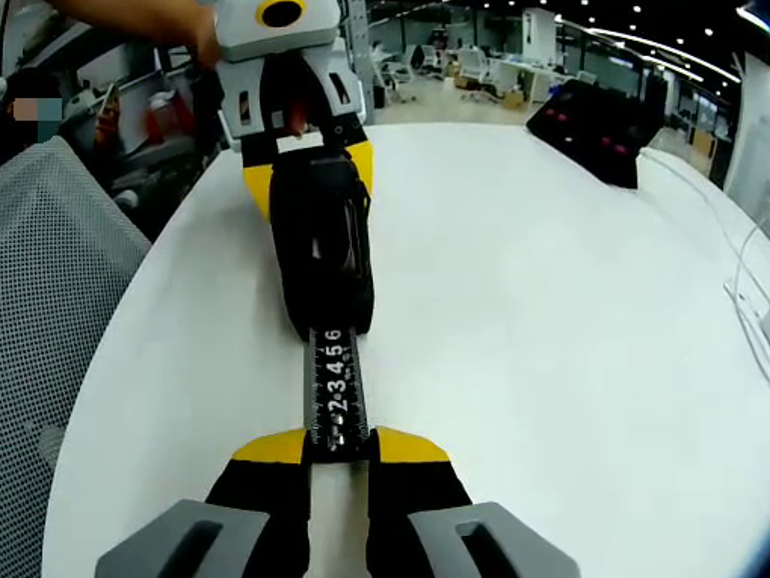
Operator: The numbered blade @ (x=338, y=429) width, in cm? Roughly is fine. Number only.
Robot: 2
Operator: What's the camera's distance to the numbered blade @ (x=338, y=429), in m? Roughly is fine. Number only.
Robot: 0.11
